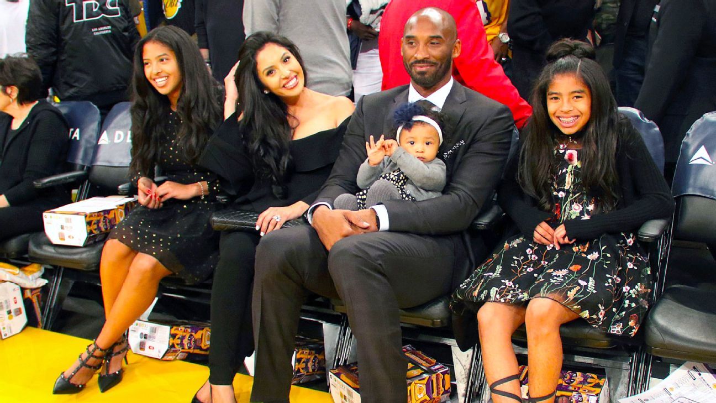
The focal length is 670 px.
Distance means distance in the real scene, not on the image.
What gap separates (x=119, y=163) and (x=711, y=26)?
3.06 metres

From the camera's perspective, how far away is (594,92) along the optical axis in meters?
2.42

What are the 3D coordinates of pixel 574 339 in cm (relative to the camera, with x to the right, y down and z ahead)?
(73, 47, 226)

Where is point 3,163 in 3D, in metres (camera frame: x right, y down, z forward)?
(-2.04, -0.22, 3.83)

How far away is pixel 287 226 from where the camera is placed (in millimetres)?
2637

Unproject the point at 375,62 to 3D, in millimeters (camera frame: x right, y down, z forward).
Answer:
(106, -842, 4039)

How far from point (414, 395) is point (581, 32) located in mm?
2173

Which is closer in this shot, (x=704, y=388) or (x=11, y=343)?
(x=704, y=388)

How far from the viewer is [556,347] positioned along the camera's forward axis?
2.14 metres

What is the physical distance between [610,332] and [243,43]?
6.48 ft

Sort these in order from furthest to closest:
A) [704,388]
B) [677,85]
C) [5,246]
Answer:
[5,246], [677,85], [704,388]

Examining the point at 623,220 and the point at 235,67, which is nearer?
the point at 623,220

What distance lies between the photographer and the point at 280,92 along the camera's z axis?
119 inches

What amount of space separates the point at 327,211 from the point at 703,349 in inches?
52.4

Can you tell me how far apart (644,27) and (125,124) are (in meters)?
2.88

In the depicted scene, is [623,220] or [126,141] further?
[126,141]

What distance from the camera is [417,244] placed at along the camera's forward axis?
2.41m

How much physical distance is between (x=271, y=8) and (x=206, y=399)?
6.32 ft

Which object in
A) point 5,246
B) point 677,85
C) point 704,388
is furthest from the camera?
point 5,246

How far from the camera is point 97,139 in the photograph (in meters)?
3.93

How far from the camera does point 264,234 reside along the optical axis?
104 inches

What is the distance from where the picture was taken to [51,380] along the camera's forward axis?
304cm

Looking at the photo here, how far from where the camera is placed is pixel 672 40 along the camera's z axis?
9.45 feet
